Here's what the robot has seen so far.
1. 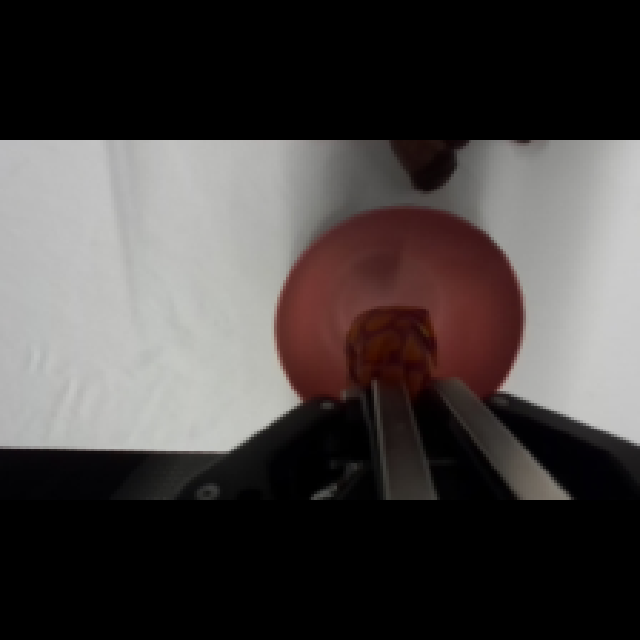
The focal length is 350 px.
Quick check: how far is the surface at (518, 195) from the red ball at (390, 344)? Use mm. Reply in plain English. Measured point to point, the surface at (518, 195) and the red ball at (390, 344) are 217 mm apart.
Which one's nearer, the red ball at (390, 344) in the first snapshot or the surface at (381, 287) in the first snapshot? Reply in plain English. Comparing the red ball at (390, 344) in the first snapshot with the surface at (381, 287) in the first snapshot, the nearer to the camera is the red ball at (390, 344) in the first snapshot.
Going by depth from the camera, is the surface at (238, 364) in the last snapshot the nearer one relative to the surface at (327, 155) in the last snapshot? No.
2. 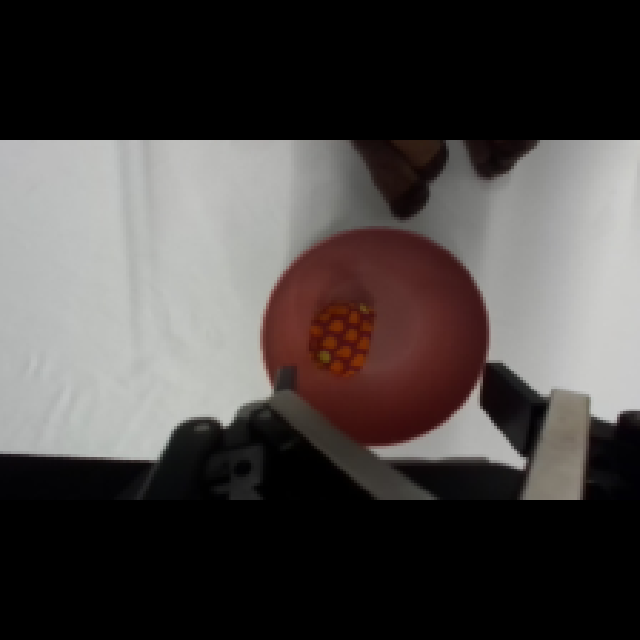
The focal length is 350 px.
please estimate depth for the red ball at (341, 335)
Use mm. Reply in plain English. In this image, the depth of the red ball at (341, 335) is roughly 298 mm.
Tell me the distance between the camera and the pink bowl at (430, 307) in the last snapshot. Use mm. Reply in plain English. Relative to the camera, the pink bowl at (430, 307) in the last snapshot sits at a depth of 302 mm.
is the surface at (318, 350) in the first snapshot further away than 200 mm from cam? Yes.
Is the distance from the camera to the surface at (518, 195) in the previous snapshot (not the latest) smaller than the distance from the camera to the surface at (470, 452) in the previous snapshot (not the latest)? No.
